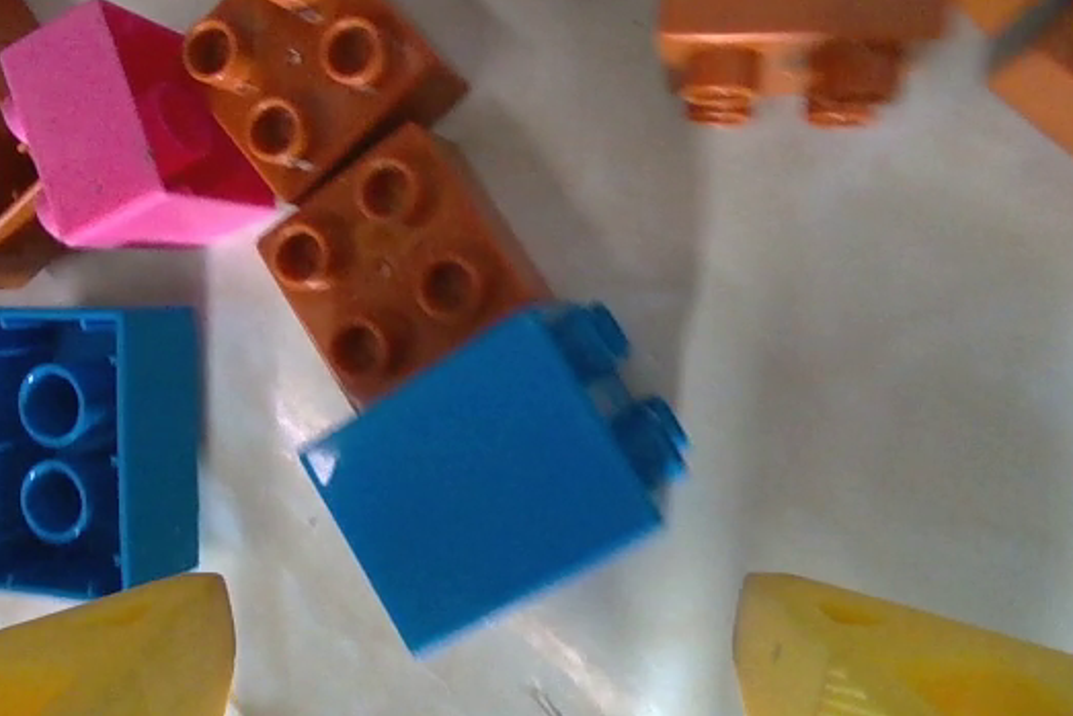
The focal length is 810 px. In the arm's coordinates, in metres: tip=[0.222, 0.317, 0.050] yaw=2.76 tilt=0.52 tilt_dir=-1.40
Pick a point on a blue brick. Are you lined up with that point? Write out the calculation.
Blue brick: pixel (485, 503)
Where the gripper would land: (504, 590)
Error right in the image: about -0.003 m
Error up in the image: about 0.011 m
Image right, in the arm's axes = (cos(yaw), sin(yaw)) = (cos(2.76), sin(2.76)) = (-0.928, 0.372)
Image up, in the arm's axes = (-sin(yaw), cos(yaw)) = (-0.372, -0.928)
Move = error right * image right + error up * image up = -0.003 * (-0.928, 0.372) + 0.011 * (-0.372, -0.928) = (-0.001, -0.011) m
Target = tip + move = (0.222, 0.317) + (-0.001, -0.011) = (0.221, 0.306) m
Length of the move = sqrt((-0.001)^2 + (-0.011)^2) = 0.011 m
Lined up (within 0.02 m)? 0.011 < 0.02, so yes
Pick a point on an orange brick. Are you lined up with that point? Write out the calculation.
Orange brick: pixel (409, 271)
Where the gripper would land: (504, 590)
Error right in the image: about -0.016 m
Error up in the image: about 0.041 m
Image right, in the arm's axes = (cos(yaw), sin(yaw)) = (cos(2.76), sin(2.76)) = (-0.928, 0.372)
Image up, in the arm's axes = (-sin(yaw), cos(yaw)) = (-0.372, -0.928)
Move = error right * image right + error up * image up = -0.016 * (-0.928, 0.372) + 0.041 * (-0.372, -0.928) = (0.000, -0.044) m
Target = tip + move = (0.222, 0.317) + (0.000, -0.044) = (0.222, 0.273) m
Length of the move = sqrt(0.000^2 + (-0.044)^2) = 0.044 m
Lined up (within 0.02 m)? 0.044 >= 0.02, so no
